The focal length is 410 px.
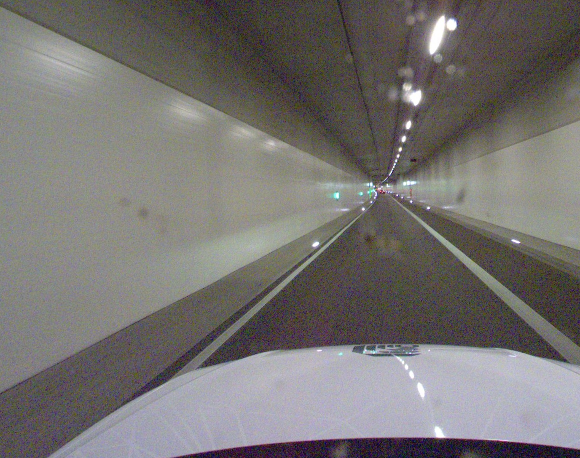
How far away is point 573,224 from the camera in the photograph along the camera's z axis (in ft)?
28.5

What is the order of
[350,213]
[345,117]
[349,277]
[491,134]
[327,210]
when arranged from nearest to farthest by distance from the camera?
[349,277] < [491,134] < [345,117] < [327,210] < [350,213]

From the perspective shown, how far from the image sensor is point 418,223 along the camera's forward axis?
19.2 meters

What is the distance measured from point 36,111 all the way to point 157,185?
1.93 m

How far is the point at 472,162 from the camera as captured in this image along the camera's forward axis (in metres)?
19.2

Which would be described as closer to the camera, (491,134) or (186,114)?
(186,114)

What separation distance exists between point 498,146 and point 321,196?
8.01 metres

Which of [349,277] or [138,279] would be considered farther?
[349,277]

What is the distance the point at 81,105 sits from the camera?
4540mm

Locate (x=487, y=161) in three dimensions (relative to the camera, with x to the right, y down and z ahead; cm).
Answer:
(863, -287, 1642)

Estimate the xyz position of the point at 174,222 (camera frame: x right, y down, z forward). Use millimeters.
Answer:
(-1547, -113, 6283)

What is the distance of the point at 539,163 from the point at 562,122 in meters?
1.91

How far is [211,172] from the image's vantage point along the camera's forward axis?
7458 mm

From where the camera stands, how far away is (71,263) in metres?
4.49

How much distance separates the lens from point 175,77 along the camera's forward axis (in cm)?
634

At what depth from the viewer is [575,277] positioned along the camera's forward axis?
20.8 feet

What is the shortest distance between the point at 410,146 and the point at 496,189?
15544 millimetres

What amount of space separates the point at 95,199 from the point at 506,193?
13605 millimetres

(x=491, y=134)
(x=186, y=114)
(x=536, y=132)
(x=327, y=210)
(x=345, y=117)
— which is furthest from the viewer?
(x=327, y=210)

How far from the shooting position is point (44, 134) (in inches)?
163

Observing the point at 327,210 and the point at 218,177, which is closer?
the point at 218,177

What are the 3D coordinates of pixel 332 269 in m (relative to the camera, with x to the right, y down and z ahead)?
(0.92, 0.79, 8.39)

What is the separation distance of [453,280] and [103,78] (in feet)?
18.8
